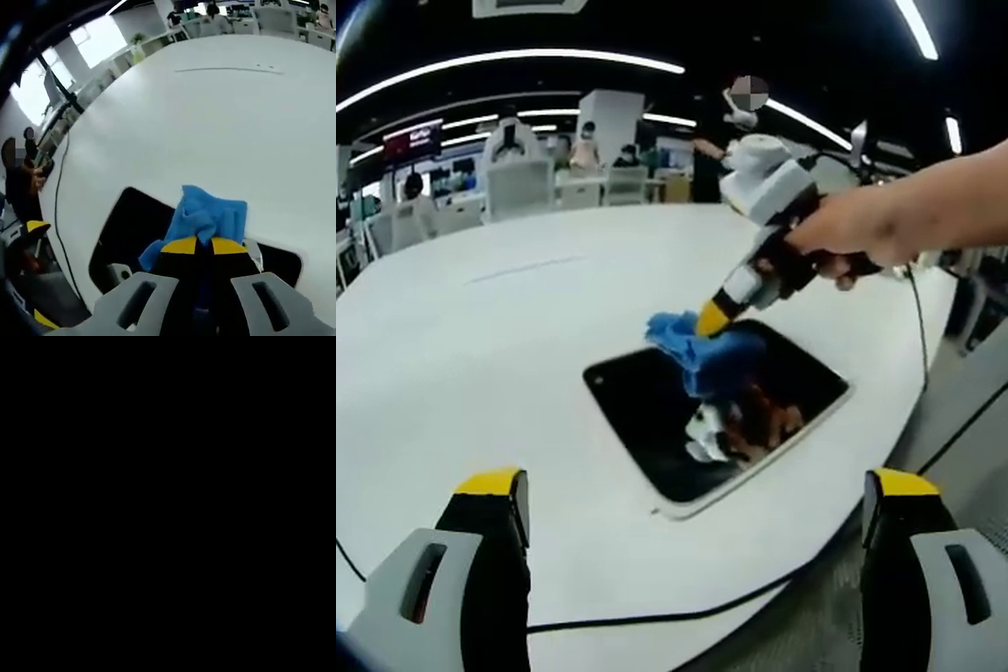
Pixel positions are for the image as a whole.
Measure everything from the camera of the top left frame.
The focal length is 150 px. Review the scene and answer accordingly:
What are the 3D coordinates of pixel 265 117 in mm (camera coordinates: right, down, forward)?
(140, -77, 173)

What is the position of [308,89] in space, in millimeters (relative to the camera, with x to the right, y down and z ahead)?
(271, -168, 162)

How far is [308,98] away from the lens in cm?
15.2

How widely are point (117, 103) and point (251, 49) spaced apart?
0.494 m

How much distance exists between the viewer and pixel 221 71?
29.0 cm

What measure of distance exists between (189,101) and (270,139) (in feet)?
0.544

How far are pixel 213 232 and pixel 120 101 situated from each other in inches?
17.66

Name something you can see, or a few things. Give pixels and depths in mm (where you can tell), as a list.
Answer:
- mirror (122, 227)
- cleaning cloth (206, 217): 108 mm
- worktop (259, 119): 176 mm

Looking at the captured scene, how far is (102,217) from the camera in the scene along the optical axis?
0.205 meters

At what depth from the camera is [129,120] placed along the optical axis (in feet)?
1.031

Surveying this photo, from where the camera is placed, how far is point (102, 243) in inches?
6.99

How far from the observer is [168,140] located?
0.736ft

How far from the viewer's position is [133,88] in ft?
1.422

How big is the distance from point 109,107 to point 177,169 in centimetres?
37.8

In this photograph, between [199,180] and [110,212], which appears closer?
[199,180]

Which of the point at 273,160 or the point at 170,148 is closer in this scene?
the point at 273,160

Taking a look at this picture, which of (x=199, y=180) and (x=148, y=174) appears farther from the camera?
(x=148, y=174)

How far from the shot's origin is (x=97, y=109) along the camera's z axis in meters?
0.497
